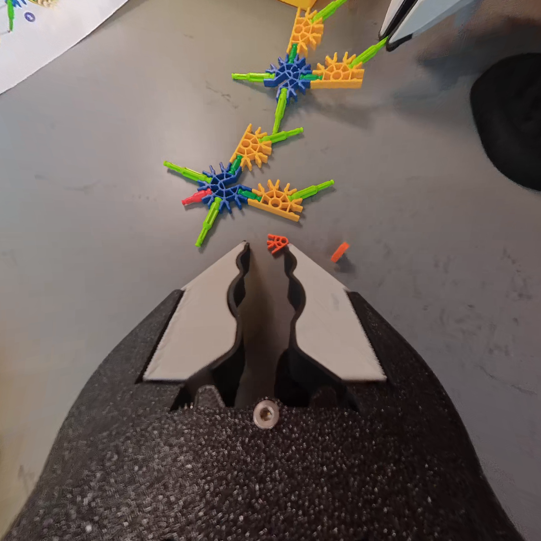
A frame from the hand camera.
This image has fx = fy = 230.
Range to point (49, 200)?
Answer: Roughly 155 millimeters.
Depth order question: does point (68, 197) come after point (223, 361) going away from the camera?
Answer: Yes.
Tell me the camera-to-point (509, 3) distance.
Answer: Roughly 235 millimeters.
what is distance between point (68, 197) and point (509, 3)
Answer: Roughly 455 millimeters.
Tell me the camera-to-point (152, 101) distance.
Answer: Roughly 180 millimeters.
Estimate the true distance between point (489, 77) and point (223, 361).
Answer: Roughly 298 millimeters.
